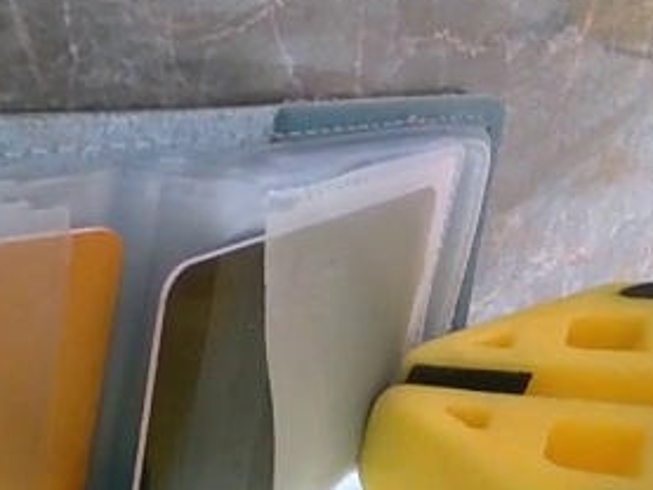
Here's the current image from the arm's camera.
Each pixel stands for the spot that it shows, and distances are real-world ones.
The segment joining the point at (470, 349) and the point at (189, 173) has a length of 2 inches.
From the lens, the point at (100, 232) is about 3 inches away.
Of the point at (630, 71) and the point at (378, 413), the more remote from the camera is the point at (630, 71).
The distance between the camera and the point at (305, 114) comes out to 4 inches.
